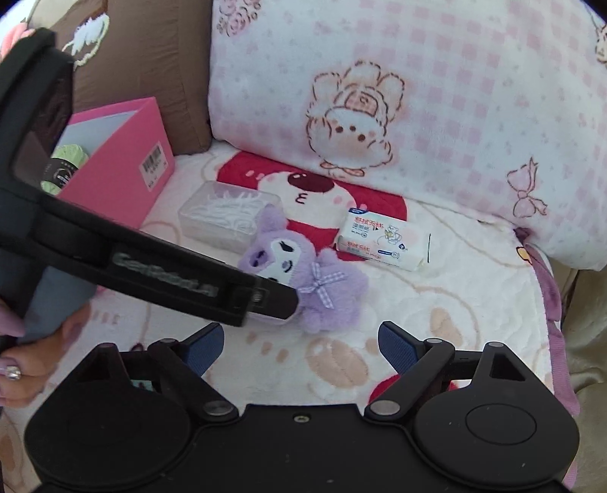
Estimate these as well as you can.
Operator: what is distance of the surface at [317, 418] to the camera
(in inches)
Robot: It's 2.1 in away.
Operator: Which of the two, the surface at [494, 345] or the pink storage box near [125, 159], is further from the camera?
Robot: Probably the pink storage box near [125, 159].
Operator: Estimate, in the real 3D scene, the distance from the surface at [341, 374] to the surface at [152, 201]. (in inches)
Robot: My estimate is 11.0 in.
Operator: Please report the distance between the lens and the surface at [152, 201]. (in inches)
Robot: About 11.8 in from the camera.
